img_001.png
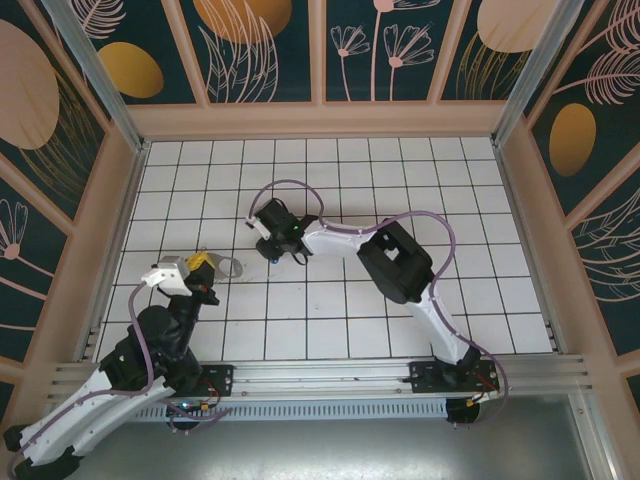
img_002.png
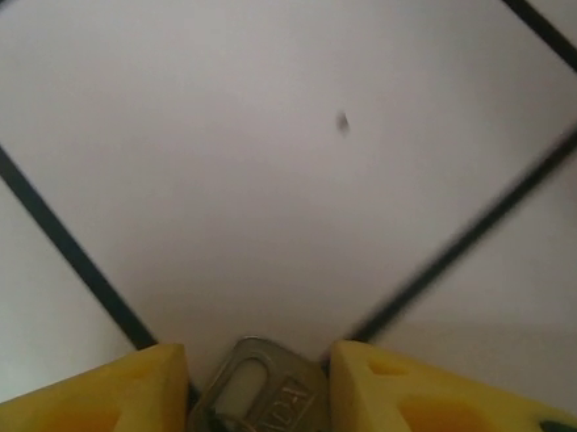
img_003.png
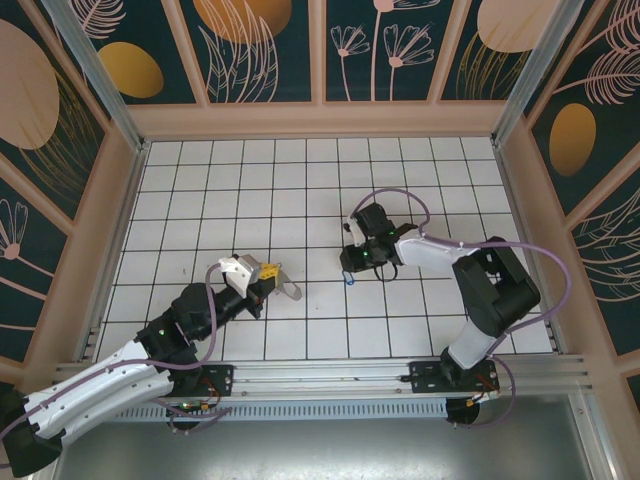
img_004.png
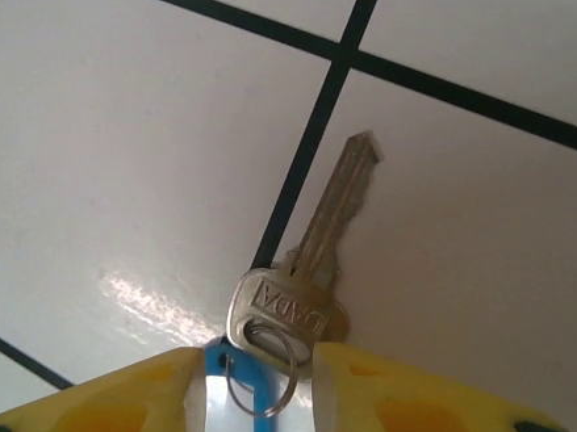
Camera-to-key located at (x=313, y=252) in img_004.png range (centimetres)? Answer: The camera is 11.0 centimetres from the key located at (x=313, y=252) in img_004.png.
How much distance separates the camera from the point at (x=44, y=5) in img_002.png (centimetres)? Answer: Its depth is about 10.0 centimetres.
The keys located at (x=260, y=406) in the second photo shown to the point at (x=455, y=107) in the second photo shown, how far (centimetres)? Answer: Close to 6.8 centimetres.
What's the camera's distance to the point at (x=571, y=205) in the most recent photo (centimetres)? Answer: Approximately 9.8 centimetres.
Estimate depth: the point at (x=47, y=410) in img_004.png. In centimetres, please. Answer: 6.8 centimetres, roughly.
